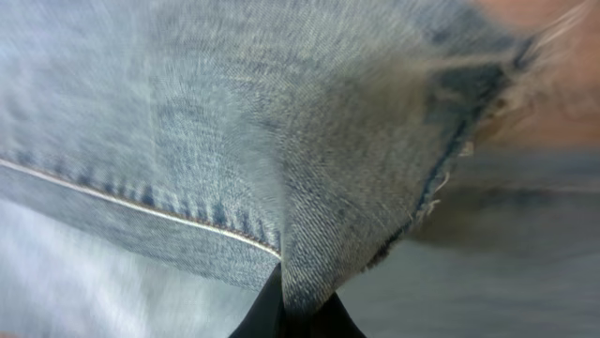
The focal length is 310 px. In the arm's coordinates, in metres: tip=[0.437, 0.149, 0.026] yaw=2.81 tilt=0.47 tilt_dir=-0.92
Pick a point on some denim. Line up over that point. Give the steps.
Denim: at (234, 132)
Going straight down, the gripper lands at: (328, 240)
Offset right in the picture ~ -0.046 m
Offset up in the picture ~ 0.042 m
Picture right, in the arm's axes = (cos(yaw), sin(yaw)) = (cos(2.81), sin(2.81)) = (-0.946, 0.326)
Picture up, in the arm's axes = (-sin(yaw), cos(yaw)) = (-0.326, -0.946)
Move = offset right * picture right + offset up * picture up = -0.046 * (-0.946, 0.326) + 0.042 * (-0.326, -0.946) = (0.030, -0.055) m
Goal = tip + move = (0.437, 0.149) + (0.030, -0.055) = (0.467, 0.094) m
Distance to move = sqrt(0.030**2 + (-0.055)**2) = 0.063 m
Already lined up (within 0.02 m)? 0.063 >= 0.02, so no
